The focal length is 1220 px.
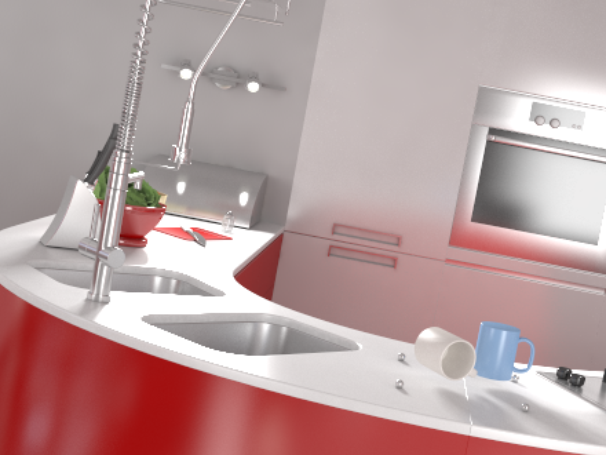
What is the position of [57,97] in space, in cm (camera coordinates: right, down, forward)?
(-88, -47, 452)

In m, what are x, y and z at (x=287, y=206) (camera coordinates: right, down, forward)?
(-0.06, -0.08, 4.48)

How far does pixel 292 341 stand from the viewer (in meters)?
2.72

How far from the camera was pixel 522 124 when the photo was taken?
4.37 metres

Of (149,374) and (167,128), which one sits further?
(167,128)

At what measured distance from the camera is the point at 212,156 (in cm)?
449

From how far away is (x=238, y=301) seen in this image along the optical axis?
2831 mm

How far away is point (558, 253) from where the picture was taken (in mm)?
4405

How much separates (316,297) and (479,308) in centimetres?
60

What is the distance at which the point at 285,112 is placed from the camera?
4.45 m

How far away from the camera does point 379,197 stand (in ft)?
14.6

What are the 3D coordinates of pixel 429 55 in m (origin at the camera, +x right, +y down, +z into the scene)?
(0.45, -0.62, 4.38)

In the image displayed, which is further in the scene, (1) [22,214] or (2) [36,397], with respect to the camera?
(1) [22,214]

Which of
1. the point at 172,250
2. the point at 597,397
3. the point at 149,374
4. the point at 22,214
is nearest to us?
the point at 149,374

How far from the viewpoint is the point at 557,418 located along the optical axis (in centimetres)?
221

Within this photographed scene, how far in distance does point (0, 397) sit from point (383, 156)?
2.14 m

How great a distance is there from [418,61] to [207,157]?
841 millimetres

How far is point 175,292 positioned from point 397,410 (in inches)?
44.3

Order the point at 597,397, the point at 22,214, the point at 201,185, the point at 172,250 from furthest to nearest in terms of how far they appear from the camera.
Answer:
the point at 22,214
the point at 201,185
the point at 172,250
the point at 597,397

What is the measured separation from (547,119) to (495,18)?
1.34 feet

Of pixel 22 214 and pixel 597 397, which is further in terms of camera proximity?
pixel 22 214

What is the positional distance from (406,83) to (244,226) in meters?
0.80

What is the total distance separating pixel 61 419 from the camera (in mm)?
2408
